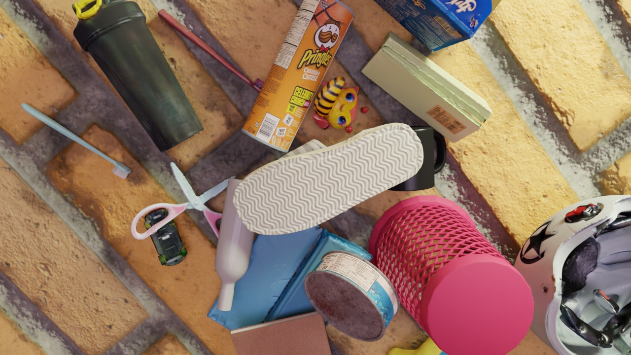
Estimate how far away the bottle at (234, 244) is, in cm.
67.9
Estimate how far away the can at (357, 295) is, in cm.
63.0
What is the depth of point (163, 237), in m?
0.675
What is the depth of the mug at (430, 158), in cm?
68.0
